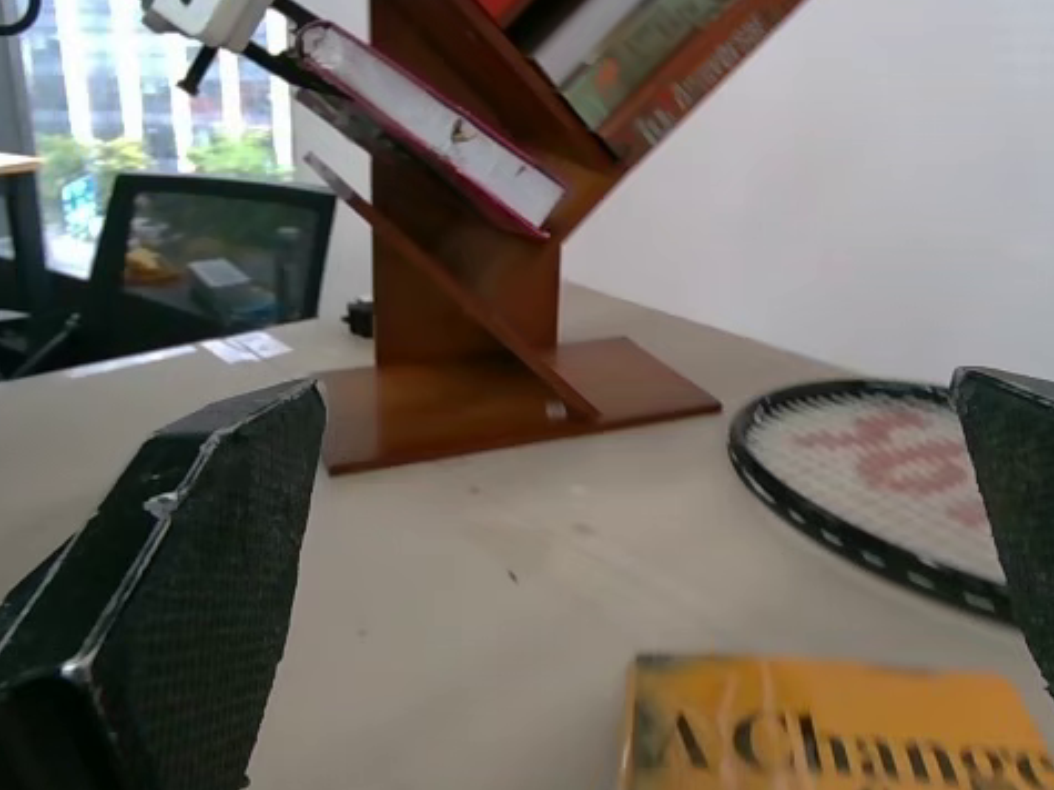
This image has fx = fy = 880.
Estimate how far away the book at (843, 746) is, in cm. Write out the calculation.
True size ~ 15.2 cm
Edge pixels: (624, 746), (1046, 746)
Size in the image = 1046 - 624 = 422 px
Depth = focal length * true size / size in the image = 880 * 15.2 / 422 = 31.7 cm
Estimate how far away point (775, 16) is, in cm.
56.0
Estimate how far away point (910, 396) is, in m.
0.656
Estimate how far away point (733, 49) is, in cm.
55.8
